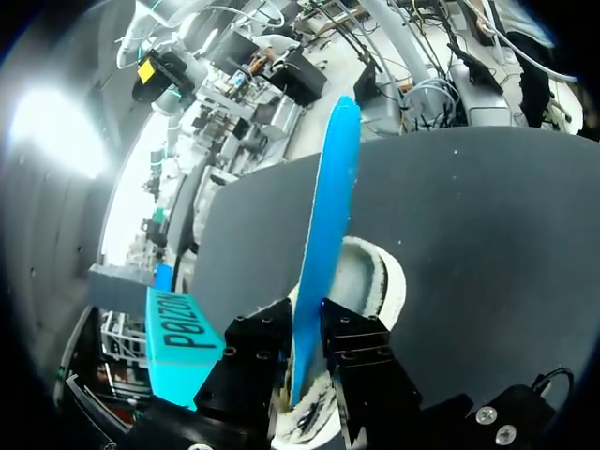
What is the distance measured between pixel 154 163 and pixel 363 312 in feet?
4.830

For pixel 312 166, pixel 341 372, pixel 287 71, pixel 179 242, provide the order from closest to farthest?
pixel 341 372 < pixel 312 166 < pixel 179 242 < pixel 287 71

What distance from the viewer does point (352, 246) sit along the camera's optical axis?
0.485ft

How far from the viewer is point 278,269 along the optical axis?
0.276 metres

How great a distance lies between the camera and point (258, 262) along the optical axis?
317mm

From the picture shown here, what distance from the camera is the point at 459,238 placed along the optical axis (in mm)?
127

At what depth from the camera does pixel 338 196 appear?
0.333 feet

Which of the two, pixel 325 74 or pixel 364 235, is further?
pixel 325 74

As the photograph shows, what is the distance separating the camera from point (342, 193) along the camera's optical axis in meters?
0.102

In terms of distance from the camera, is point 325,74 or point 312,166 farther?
point 325,74

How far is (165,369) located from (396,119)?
110.8cm

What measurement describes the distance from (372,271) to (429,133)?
16.7cm

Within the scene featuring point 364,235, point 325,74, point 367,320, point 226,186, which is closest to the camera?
point 367,320

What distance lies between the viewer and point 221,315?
367 millimetres

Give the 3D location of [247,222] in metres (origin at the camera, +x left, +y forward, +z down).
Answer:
(0.116, 0.385, -0.016)

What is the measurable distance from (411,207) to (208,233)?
0.564m

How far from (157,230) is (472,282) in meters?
4.993

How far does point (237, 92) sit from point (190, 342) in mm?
2498

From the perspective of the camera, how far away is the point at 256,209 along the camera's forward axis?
0.375 m

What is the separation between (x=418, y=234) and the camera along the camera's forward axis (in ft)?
0.513

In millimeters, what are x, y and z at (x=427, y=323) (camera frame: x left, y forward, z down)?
(-100, 126, 76)

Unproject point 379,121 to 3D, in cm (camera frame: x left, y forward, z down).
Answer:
(-34.6, 78.7, -51.5)

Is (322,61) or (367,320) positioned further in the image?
(322,61)
